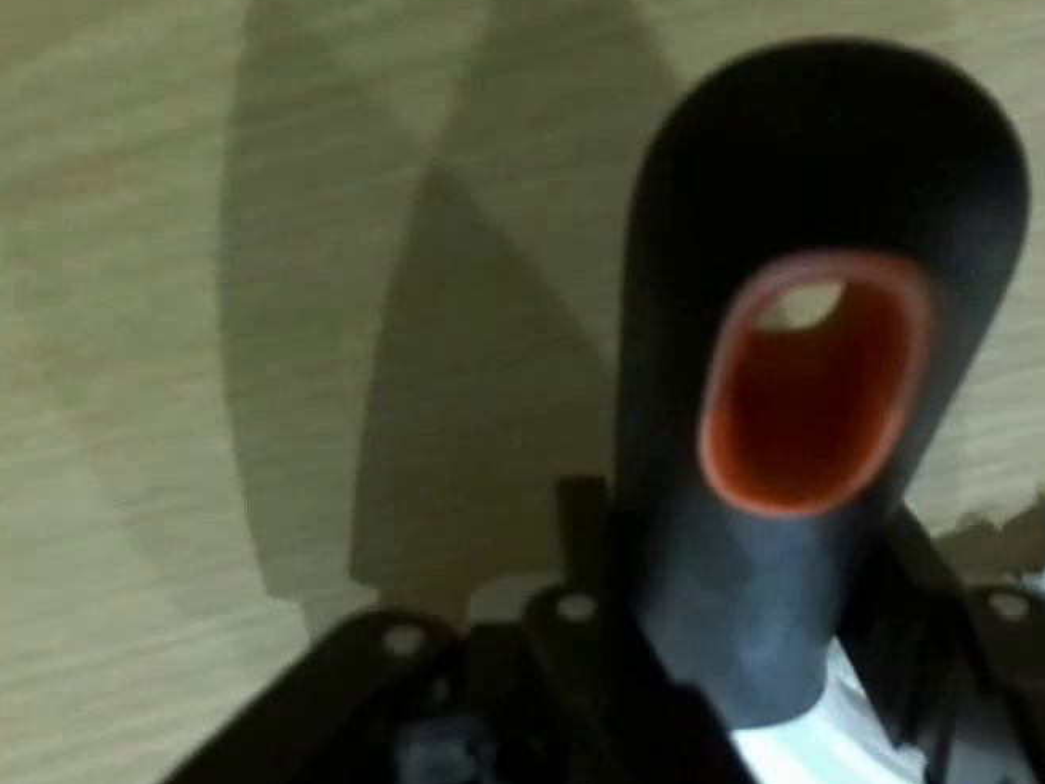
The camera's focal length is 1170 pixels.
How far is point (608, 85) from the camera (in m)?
0.26
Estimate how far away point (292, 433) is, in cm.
28.5
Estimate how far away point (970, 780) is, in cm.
11.6
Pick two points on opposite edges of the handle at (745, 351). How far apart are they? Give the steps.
True span: about 3.5 cm
Opposite edges: (623, 295), (930, 437)
Span in the image = sqrt((930 - 623)^2 + (437 - 295)^2) = 338 px
